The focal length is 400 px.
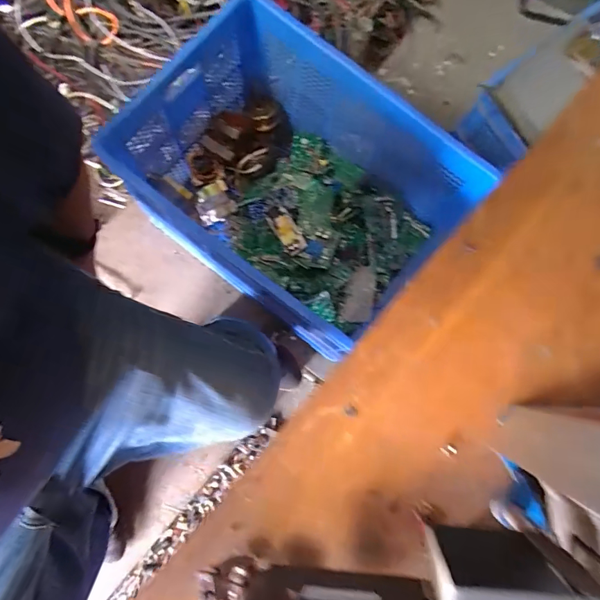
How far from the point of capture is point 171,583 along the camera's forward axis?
289 mm

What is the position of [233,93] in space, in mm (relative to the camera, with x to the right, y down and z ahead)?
(-144, -445, 870)

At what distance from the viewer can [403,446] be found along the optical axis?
0.31 meters

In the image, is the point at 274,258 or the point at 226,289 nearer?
the point at 274,258

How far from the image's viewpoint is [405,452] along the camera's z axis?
1.022ft

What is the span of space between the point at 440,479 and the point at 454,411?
52 millimetres

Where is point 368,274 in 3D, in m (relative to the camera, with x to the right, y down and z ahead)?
(0.163, -0.060, 0.952)

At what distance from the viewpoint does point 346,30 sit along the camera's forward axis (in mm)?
1116

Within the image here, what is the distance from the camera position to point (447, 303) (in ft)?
1.10

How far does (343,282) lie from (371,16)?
792 millimetres

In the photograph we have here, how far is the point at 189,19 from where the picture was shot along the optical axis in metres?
1.06

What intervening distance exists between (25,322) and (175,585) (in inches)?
11.42

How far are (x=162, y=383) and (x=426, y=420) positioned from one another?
297 millimetres

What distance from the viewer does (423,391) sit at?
31.9 centimetres

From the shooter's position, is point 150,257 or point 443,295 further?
point 150,257

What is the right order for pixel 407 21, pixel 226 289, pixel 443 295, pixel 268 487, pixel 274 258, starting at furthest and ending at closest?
pixel 407 21
pixel 226 289
pixel 274 258
pixel 443 295
pixel 268 487

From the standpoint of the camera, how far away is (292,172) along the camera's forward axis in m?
0.94

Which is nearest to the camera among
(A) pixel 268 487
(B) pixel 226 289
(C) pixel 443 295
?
(A) pixel 268 487

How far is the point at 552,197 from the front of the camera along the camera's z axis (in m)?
0.35

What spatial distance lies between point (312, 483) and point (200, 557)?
9.5 centimetres

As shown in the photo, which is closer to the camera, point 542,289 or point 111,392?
point 542,289

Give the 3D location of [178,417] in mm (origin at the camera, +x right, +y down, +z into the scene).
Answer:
(-145, 140, 480)

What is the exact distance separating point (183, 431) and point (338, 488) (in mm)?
251
